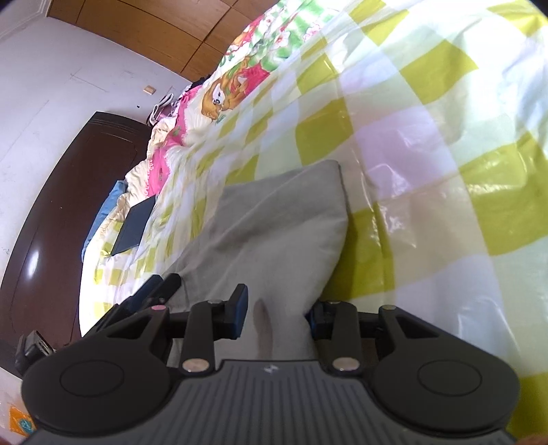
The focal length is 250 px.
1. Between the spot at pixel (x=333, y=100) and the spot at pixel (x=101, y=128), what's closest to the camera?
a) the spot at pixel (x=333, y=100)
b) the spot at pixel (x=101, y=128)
a
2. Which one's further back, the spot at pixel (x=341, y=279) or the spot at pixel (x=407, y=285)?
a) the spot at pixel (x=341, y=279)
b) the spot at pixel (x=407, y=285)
a
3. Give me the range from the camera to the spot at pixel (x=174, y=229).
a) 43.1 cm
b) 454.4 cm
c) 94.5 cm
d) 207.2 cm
a
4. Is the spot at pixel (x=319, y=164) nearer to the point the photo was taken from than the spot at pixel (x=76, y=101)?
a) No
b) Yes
b
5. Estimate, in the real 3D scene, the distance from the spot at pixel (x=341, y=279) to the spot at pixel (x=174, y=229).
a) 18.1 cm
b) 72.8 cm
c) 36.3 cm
c
